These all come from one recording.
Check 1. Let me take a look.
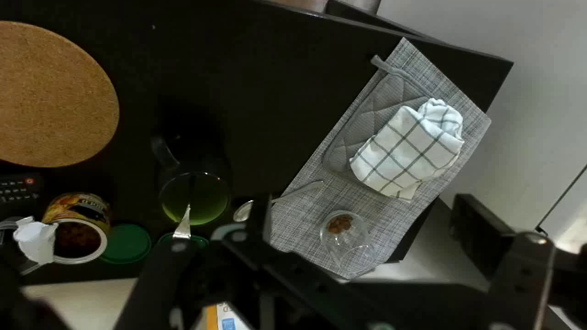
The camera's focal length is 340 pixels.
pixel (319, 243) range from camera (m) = 0.708
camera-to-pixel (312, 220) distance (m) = 0.665
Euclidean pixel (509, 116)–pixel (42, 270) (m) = 0.883
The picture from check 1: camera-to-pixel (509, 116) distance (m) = 0.657
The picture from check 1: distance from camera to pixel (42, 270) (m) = 0.557
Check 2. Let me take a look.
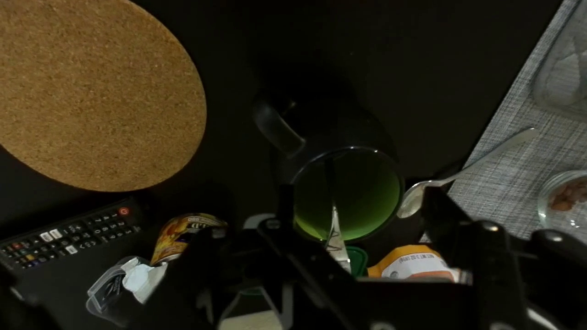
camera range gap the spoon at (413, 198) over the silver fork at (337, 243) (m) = 0.135
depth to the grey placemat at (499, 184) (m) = 0.400
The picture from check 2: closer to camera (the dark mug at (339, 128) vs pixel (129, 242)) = dark mug at (339, 128)
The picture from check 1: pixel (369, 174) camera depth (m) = 0.583
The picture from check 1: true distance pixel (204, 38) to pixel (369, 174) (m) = 0.340
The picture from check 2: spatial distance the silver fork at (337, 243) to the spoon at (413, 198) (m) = 0.172
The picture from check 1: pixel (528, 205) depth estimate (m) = 0.643
